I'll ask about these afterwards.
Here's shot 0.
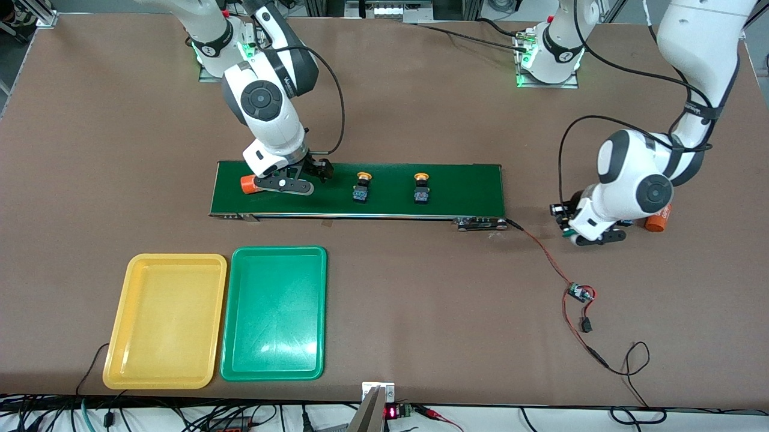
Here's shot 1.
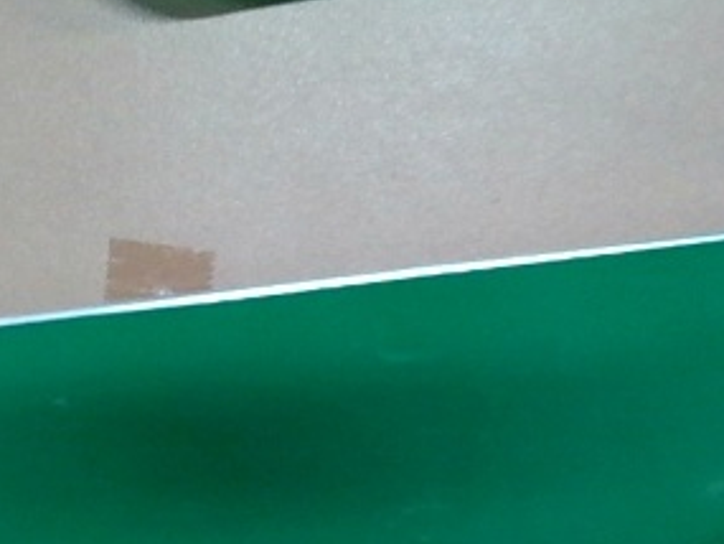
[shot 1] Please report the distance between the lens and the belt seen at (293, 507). approx. 20.5 centimeters
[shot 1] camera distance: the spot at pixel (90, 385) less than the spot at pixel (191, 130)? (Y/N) Y
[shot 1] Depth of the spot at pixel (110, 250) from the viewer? approx. 27.5 centimeters
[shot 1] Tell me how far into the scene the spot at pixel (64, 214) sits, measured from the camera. approx. 27.4 centimeters
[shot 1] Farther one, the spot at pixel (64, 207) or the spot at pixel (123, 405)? the spot at pixel (64, 207)
